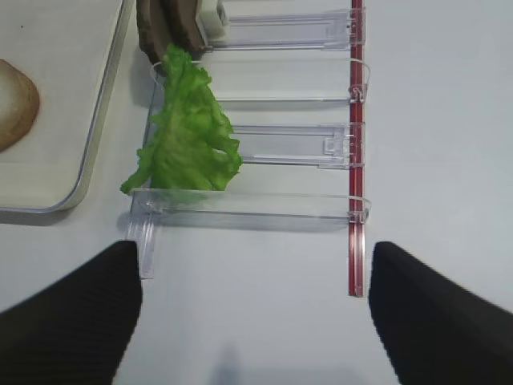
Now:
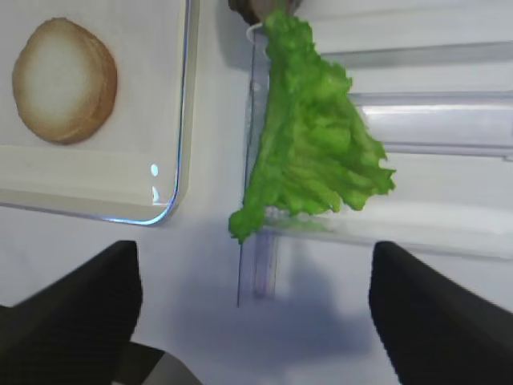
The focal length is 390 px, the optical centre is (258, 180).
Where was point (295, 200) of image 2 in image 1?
[176, 189]
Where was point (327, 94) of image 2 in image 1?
[196, 86]
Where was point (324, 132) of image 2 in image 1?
[195, 117]
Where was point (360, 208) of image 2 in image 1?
[222, 189]
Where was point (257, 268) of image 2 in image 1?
[141, 254]
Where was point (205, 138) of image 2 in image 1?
[109, 154]
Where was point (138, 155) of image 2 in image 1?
[46, 166]
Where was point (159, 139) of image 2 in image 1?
[68, 154]
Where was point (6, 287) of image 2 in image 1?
out of view
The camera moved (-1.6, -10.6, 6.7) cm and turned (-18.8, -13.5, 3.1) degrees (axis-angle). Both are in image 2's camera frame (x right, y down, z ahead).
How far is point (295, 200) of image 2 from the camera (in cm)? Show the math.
Match in image 1: (176, 189)
Lens distortion: small
Without the rotation = (176, 189) rotated by (18.8, 13.5, -3.1) degrees = (265, 60)
Disparity in y = 60 − 200 = -140 px
Pixels from centre = 60 − 180 = -120 px
Depth = (focal length × move down − pixels from centre × move ahead) ÷ disparity = (390 × (-10.6) − (-120) × 6.7) ÷ (-140) = (-4134 − (-804)) ÷ (-140) = -3330 ÷ (-140) = 23.8 cm
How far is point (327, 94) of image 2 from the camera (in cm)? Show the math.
Match in image 1: (196, 86)
Lens distortion: small
Without the rotation = (196, 86) rotated by (18.8, 13.5, -3.1) degrees = (278, -64)
Disparity in y = -64 − 94 = -158 px
Pixels from centre = -64 − 180 = -244 px
Depth = (focal length × move down − pixels from centre × move ahead) ÷ disparity = (390 × (-10.6) − (-244) × 6.7) ÷ (-158) = (-4134 − (-1634.8)) ÷ (-158) = -2499.2 ÷ (-158) = 15.8 cm
